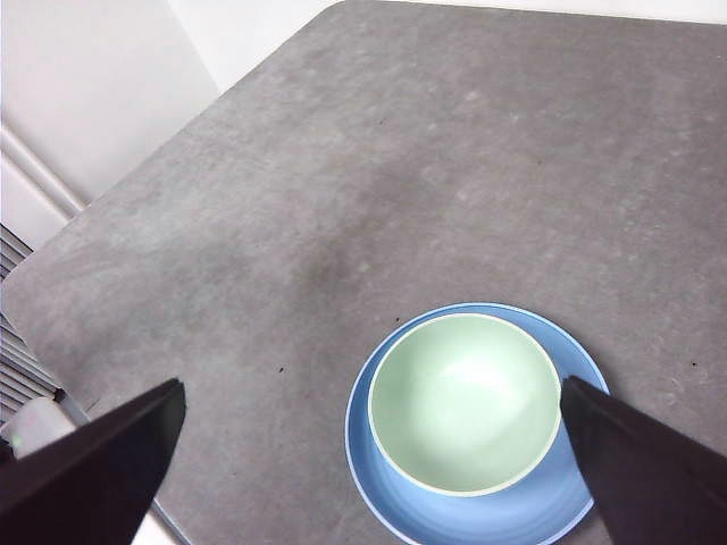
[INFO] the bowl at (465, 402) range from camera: 41.3 cm
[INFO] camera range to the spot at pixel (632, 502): 9.4 cm
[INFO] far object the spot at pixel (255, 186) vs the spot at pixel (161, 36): The spot at pixel (161, 36)
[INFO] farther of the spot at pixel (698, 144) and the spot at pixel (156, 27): The spot at pixel (156, 27)
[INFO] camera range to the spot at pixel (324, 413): 45.0 cm
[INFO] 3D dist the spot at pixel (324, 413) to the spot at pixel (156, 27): 119.7 cm
